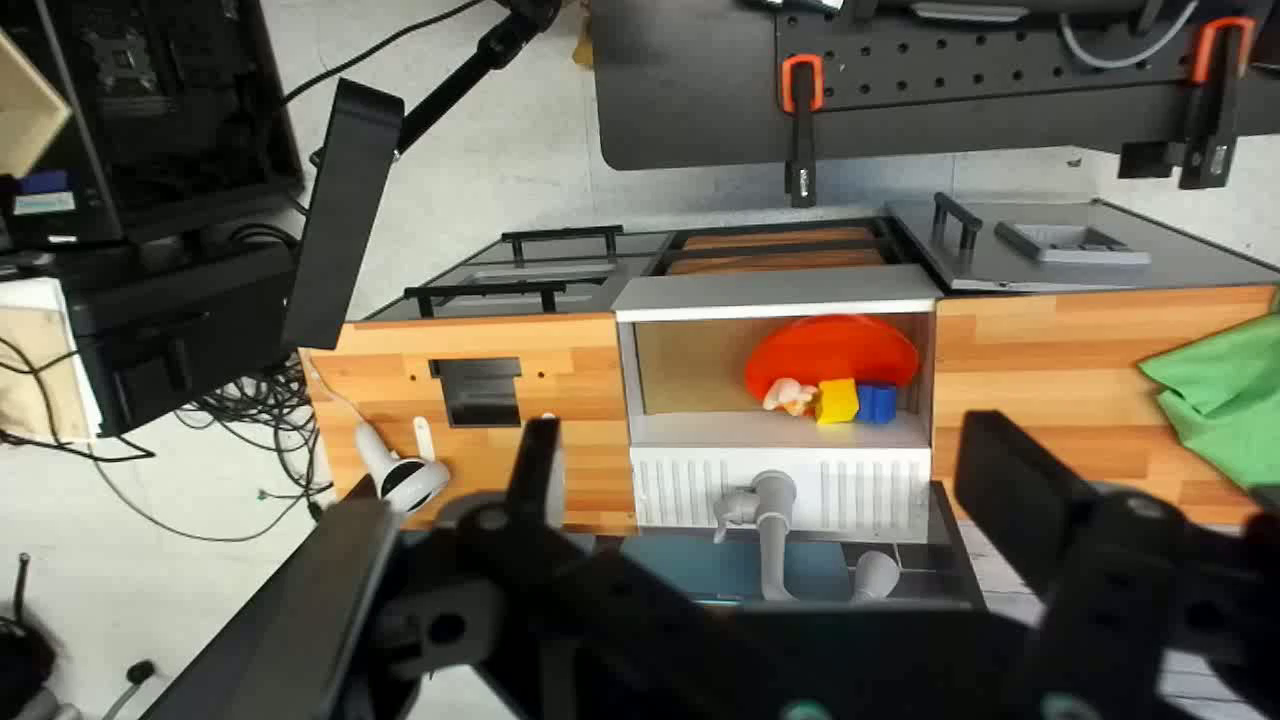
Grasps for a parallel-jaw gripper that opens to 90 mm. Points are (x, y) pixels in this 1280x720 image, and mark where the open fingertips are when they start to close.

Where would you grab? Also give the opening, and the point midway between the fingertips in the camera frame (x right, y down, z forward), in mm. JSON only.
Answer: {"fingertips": [[773, 133], [825, 129]], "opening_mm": 40, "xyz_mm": [127, -181, 581]}

